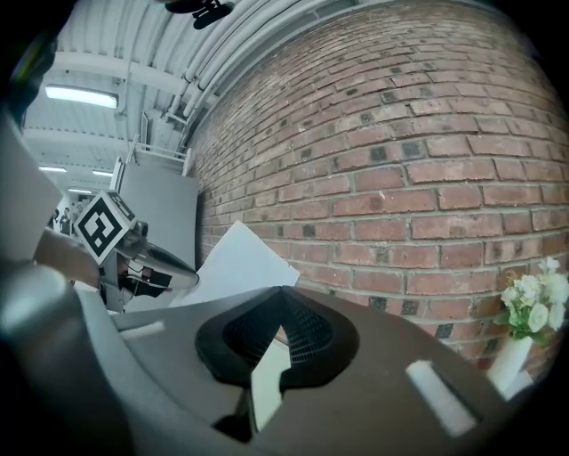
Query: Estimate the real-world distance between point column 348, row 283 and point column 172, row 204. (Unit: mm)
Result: It comes to 963 millimetres.
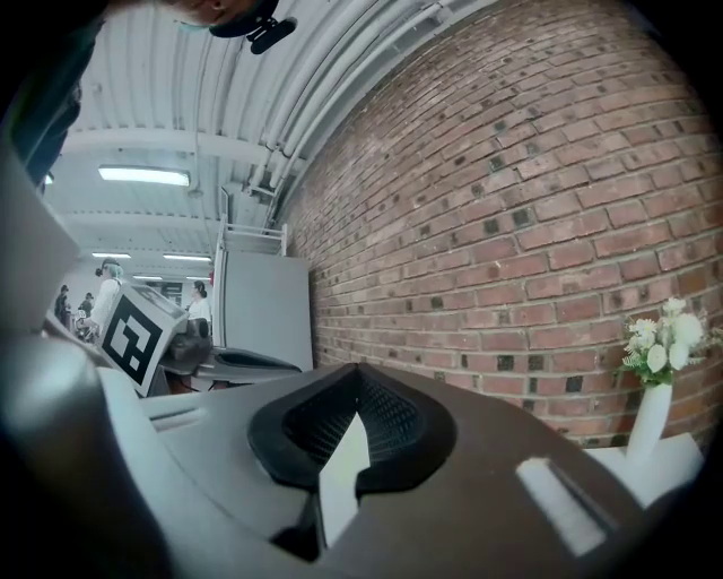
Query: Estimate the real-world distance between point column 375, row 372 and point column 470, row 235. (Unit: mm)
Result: It comes to 477 millimetres.
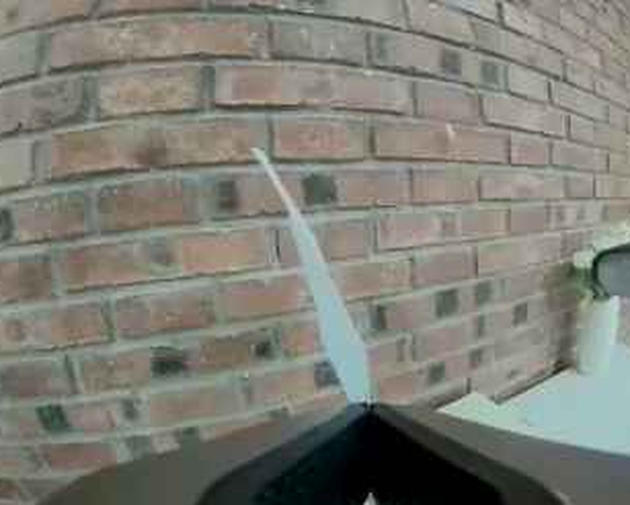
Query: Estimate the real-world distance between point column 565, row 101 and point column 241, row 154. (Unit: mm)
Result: It comes to 592 millimetres.
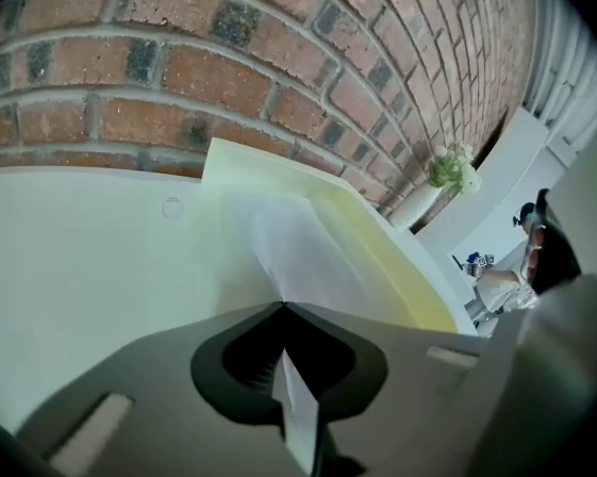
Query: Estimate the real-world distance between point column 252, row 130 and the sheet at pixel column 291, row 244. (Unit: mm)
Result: It comes to 141 millimetres.
